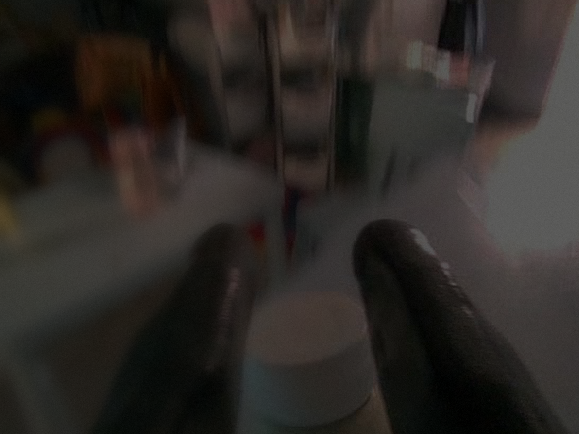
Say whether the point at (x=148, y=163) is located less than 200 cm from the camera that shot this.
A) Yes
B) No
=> A
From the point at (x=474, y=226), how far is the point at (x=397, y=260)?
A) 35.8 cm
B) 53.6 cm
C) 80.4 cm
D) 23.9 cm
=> A
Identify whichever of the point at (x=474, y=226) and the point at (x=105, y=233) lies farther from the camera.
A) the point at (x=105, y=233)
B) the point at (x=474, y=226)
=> A
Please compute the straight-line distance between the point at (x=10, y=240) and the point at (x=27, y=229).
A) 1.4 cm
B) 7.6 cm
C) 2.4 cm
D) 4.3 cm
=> D
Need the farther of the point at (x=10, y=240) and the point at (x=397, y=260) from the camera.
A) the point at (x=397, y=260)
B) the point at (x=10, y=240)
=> B
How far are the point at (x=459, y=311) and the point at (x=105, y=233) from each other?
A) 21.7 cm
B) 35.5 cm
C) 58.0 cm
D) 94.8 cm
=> D
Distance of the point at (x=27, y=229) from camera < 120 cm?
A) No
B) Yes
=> B
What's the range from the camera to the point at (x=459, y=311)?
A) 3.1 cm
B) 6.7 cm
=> B
